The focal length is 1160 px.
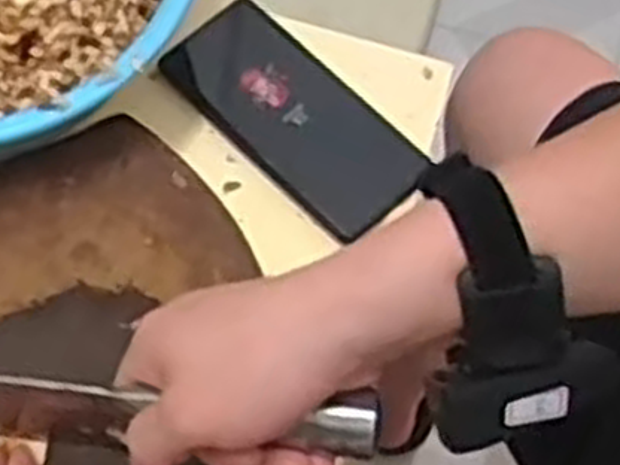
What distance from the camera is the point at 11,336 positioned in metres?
0.573

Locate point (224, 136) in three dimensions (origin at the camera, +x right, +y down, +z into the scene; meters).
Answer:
(-0.050, -0.056, 0.673)

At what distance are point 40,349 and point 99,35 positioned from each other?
6.39 inches

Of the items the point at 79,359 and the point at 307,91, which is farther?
the point at 307,91

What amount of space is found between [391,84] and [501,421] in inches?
11.95

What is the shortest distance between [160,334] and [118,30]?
22.2cm

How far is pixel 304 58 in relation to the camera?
691mm

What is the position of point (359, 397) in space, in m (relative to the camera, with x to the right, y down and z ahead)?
(0.018, 0.062, 0.437)

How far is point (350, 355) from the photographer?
16.01 inches

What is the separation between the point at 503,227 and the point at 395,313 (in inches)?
1.91

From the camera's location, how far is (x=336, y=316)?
40.0cm

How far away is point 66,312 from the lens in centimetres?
58.2

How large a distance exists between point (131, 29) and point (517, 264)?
278 millimetres

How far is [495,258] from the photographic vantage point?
0.411m

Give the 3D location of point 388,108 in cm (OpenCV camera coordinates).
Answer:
(4.5, -7.4, 69.5)

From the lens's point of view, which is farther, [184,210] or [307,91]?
[307,91]

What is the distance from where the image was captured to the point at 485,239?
1.358 ft

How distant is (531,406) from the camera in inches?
17.37

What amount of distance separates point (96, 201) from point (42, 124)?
0.222 feet

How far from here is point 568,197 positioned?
415 mm
